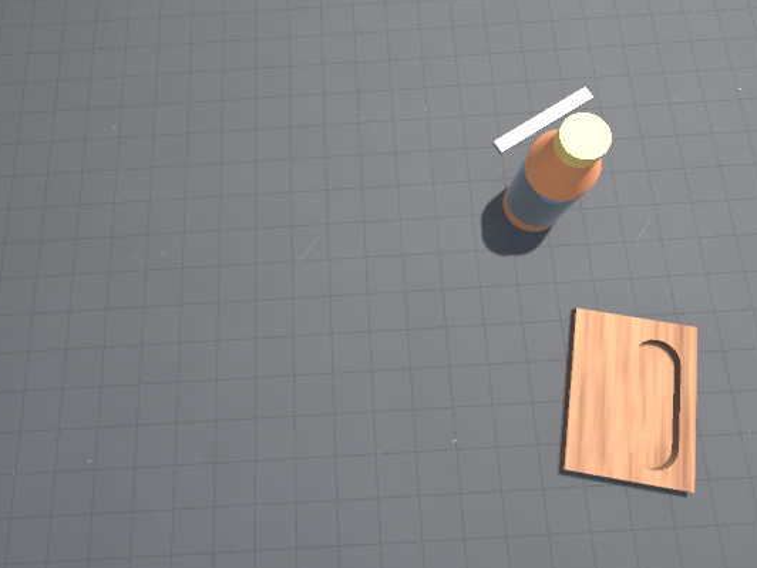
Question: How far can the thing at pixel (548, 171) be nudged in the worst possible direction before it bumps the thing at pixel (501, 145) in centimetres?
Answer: 2.6

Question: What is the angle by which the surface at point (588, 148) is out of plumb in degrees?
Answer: 90

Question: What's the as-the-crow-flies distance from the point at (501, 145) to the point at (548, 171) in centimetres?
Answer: 11.4

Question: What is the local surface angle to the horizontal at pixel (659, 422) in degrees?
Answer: 0

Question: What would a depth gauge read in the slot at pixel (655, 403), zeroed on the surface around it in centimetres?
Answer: 1.0

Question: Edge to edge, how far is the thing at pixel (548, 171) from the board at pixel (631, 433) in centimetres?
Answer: 6.5

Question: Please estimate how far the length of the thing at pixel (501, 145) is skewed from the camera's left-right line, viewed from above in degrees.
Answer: 32

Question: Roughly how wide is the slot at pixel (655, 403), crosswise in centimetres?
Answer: 3.4

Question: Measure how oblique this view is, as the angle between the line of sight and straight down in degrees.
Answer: 10

